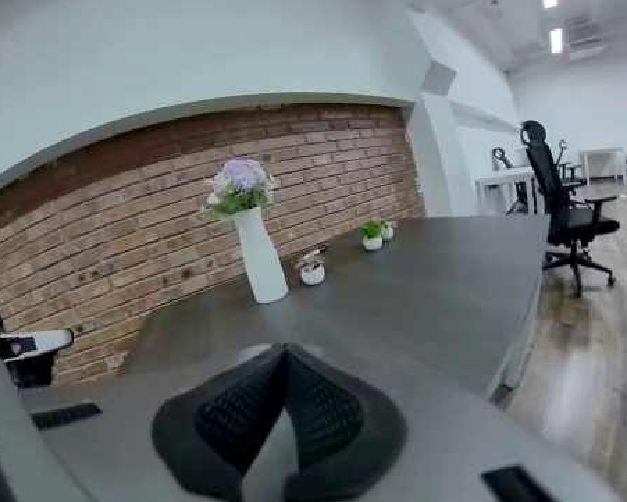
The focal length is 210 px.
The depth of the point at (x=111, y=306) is 56.7 cm.
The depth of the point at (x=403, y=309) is 34.7 cm.
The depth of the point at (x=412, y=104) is 118.4 cm.
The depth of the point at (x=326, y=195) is 100.2 cm.
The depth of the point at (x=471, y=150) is 186.9 cm.
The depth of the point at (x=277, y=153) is 86.3 cm.
